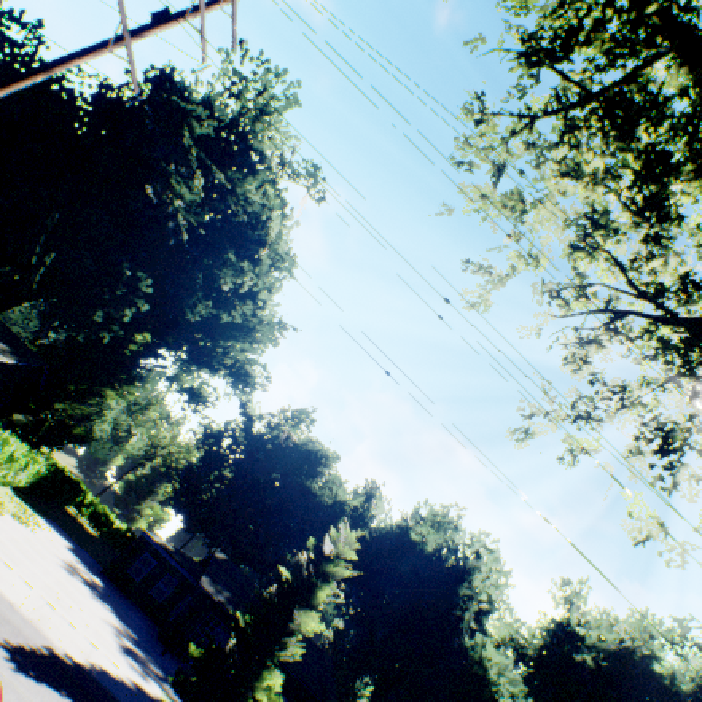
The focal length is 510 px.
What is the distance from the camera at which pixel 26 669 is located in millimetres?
11479

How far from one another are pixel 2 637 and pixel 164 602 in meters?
24.1

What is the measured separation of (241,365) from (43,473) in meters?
20.6

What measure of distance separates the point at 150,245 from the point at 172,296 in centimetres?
412

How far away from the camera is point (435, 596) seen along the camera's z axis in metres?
39.0

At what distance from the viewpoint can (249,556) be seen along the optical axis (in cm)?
5707

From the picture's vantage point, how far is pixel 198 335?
51.3m

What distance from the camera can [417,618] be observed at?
3679cm

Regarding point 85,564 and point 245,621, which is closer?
point 245,621

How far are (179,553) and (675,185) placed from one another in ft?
120

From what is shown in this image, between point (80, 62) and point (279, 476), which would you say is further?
point (279, 476)

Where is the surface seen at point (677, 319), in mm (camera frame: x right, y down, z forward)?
(5566, -532, 8420)

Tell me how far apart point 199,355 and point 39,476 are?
18.8 m

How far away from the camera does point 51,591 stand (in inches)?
752

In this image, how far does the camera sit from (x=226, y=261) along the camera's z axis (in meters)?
41.0

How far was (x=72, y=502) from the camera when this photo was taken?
168 feet

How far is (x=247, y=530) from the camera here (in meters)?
56.3

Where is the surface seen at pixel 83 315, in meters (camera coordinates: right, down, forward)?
(-18.78, -2.38, 37.18)

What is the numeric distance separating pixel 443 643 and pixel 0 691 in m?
40.3

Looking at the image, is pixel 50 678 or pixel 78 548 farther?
pixel 78 548

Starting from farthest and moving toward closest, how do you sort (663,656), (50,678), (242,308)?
(663,656), (242,308), (50,678)

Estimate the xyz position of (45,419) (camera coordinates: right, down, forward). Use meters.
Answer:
(-23.91, 5.48, 41.16)

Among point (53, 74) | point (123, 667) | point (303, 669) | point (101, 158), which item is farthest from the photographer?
point (101, 158)
